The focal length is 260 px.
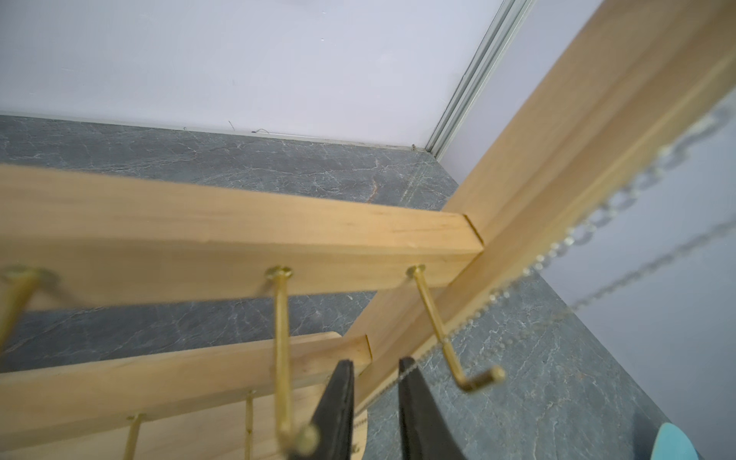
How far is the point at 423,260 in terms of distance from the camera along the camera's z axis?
0.077 meters

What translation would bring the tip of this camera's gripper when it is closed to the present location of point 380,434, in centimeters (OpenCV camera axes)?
(0.7, 10.0, 10.5)

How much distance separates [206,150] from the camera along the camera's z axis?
332 mm

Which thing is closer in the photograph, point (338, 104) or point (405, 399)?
point (405, 399)

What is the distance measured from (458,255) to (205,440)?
18.3cm

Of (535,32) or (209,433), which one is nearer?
(209,433)

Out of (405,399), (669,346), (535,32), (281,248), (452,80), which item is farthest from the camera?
(452,80)

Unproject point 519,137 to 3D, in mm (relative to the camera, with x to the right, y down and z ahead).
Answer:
(42, -24, 74)

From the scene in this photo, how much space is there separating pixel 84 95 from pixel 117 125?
0.062 metres

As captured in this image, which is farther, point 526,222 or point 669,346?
point 669,346

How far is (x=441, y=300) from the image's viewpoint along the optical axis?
9.6cm

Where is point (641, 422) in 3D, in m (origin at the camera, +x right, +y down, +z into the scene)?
(0.328, 0.222, 0.312)

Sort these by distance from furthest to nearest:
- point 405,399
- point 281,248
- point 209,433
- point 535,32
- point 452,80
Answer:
point 452,80
point 535,32
point 209,433
point 405,399
point 281,248

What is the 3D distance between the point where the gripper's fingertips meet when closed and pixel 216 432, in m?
0.132

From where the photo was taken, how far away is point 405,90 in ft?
1.711

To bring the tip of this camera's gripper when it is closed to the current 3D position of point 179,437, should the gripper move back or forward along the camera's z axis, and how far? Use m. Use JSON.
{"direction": "forward", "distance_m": 0.055}

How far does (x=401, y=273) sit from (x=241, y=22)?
409 mm

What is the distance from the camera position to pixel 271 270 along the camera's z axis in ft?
0.198

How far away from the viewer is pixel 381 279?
0.253 feet

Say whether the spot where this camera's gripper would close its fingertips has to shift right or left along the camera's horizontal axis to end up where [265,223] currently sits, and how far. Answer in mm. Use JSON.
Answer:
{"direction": "left", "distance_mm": 23}

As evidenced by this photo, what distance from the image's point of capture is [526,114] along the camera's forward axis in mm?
72

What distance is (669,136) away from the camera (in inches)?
2.05

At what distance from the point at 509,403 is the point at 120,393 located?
305mm

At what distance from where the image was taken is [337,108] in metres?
0.478

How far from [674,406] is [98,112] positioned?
0.830m

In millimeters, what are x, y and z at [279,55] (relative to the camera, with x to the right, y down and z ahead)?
(-135, -236, 381)

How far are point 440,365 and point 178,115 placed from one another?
1.500 feet
